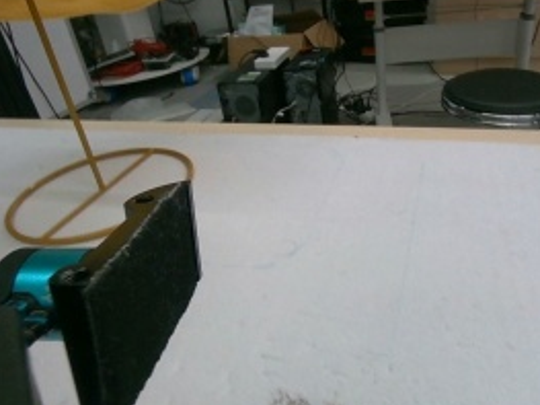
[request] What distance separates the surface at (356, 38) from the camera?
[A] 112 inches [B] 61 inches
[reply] A
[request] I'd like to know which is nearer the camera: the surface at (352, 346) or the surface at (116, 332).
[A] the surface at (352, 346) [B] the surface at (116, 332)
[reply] B
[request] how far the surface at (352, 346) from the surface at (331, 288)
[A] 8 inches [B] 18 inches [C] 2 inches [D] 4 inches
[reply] C
